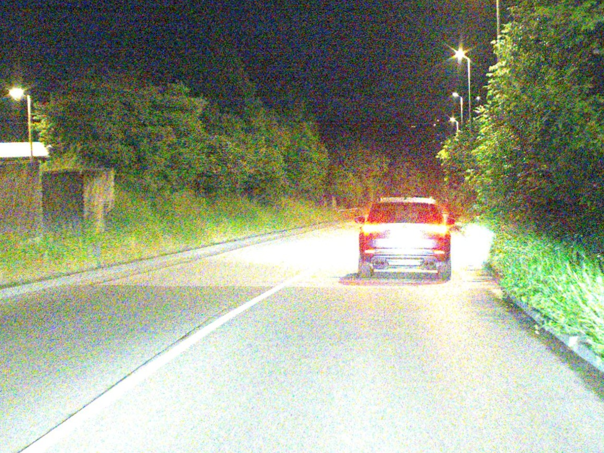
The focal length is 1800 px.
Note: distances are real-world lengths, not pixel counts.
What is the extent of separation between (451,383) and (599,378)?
4.45ft

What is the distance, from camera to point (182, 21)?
7370 centimetres

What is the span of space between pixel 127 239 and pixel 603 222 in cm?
2014

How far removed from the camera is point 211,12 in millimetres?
74568

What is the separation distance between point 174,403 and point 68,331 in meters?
7.38

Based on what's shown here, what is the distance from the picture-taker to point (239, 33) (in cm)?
7491

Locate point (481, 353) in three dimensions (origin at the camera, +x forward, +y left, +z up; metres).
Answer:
(17.97, -1.80, -1.26)

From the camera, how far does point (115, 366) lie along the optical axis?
53.7 feet

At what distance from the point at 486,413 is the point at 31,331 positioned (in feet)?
29.2

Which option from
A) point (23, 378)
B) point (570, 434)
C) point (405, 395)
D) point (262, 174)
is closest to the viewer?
point (570, 434)

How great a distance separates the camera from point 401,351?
18.2 metres

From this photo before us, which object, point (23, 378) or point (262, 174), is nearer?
point (23, 378)

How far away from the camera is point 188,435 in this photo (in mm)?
11611

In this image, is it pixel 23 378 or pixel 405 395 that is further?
pixel 23 378

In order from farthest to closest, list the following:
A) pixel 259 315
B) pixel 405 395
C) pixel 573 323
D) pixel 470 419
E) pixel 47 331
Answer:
pixel 259 315
pixel 47 331
pixel 573 323
pixel 405 395
pixel 470 419

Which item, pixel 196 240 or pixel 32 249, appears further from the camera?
pixel 196 240

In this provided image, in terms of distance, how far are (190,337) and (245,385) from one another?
5.01m

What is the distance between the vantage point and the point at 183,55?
2885 inches

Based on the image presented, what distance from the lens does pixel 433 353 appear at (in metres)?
17.9

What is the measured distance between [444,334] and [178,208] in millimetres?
30403

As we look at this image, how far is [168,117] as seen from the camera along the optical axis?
51833 mm

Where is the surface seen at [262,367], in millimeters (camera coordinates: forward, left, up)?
(16404, 362, -1278)

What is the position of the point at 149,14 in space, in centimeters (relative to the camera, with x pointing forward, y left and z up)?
(7447, 630, 869)
